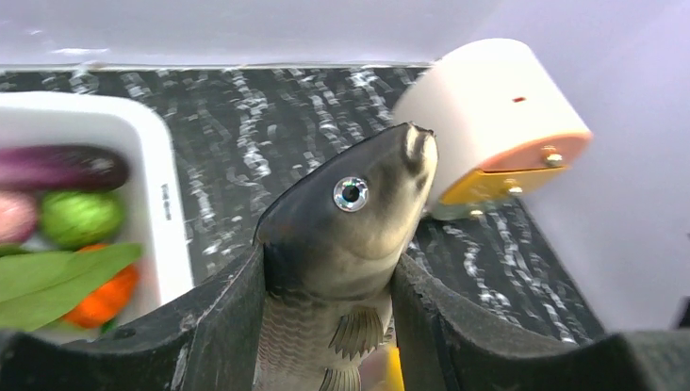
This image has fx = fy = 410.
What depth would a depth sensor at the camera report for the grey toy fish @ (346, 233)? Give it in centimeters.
11.8 cm
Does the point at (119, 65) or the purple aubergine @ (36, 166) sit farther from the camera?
The point at (119, 65)
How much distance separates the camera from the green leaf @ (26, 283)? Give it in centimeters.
31.4 cm
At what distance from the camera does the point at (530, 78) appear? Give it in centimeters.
55.4 cm
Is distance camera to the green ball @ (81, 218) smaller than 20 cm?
No
